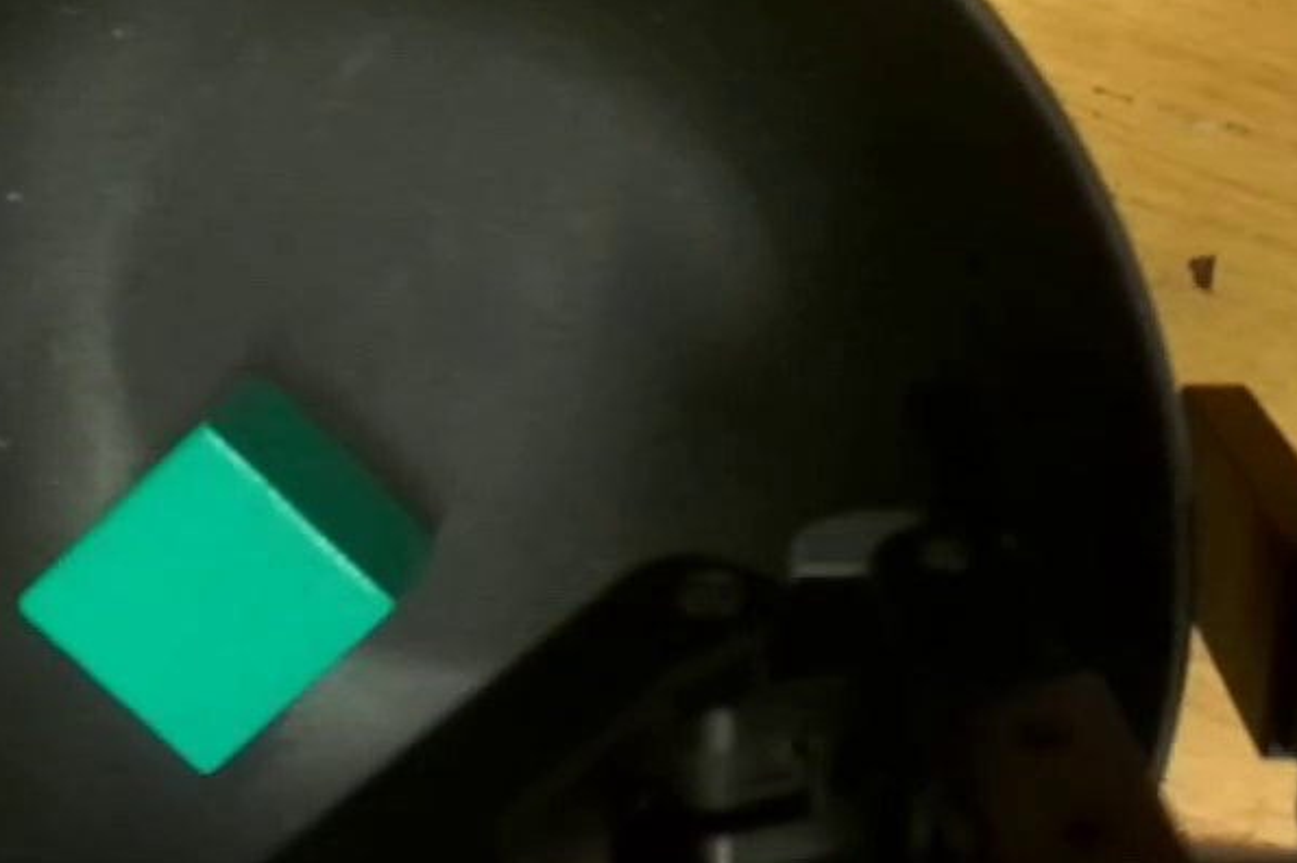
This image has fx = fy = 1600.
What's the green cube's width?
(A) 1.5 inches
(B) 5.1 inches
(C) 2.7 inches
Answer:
(A) 1.5 inches
